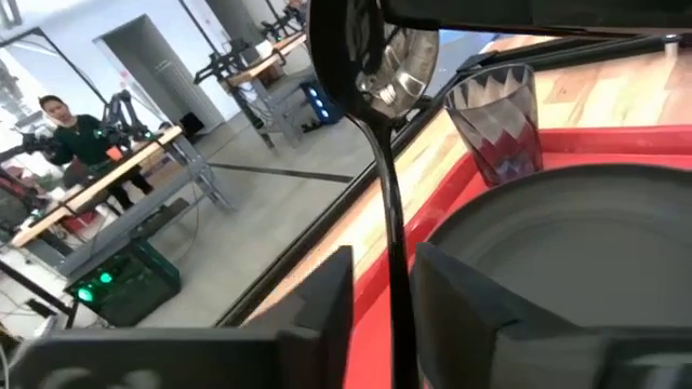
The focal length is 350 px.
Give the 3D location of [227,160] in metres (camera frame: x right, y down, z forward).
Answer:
(-1.666, -0.516, 4.779)

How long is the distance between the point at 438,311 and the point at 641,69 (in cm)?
56.4

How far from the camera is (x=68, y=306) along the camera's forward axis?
10.546ft

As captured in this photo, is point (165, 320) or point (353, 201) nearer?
point (353, 201)

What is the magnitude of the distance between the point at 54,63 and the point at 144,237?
303.7 centimetres

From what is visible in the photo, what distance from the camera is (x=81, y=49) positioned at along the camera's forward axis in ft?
14.407

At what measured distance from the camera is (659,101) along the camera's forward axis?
40.3 cm

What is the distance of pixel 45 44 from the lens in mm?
4137

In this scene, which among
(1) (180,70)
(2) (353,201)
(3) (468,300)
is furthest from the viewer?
(1) (180,70)

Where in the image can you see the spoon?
(394, 205)

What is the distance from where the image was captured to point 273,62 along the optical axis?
3.342 meters

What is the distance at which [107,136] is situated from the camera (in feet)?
10.626

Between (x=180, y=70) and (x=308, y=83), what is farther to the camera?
(x=180, y=70)

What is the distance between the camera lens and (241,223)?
122.77 inches

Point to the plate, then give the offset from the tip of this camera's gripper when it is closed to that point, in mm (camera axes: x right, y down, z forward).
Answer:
[585, 249], offset (189, 24, 184)

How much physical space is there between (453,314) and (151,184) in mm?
3737

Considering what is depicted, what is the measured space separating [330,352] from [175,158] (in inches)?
149.30

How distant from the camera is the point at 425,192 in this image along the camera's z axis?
478 mm

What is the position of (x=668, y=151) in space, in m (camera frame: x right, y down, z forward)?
(0.308, -0.045, 0.334)
